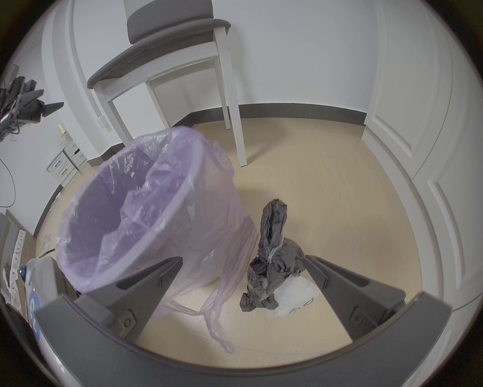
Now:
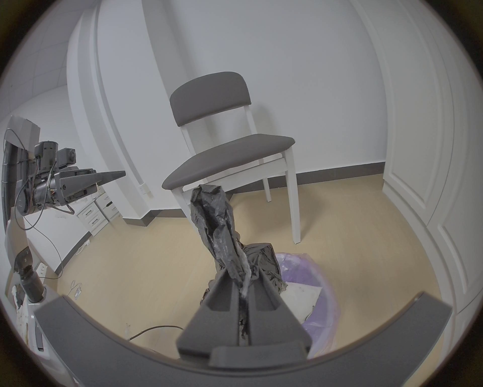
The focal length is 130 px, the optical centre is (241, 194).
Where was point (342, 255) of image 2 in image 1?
[295, 185]
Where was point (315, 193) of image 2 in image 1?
[282, 125]
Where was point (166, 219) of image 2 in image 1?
hidden
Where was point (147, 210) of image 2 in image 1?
[108, 146]
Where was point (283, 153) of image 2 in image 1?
[214, 36]
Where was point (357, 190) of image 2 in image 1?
[332, 130]
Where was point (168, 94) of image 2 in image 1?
out of view
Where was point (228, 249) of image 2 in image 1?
moved
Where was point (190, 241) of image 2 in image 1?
hidden
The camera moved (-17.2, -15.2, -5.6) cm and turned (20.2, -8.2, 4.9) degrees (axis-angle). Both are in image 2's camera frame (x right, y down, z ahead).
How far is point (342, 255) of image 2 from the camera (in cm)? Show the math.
Same point in image 1: (295, 185)
Lens distortion: too large to triangulate
Depth ≈ 39.2 cm
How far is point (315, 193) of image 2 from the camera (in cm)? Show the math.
Same point in image 1: (282, 125)
Lens distortion: too large to triangulate
Depth ≈ 76.2 cm
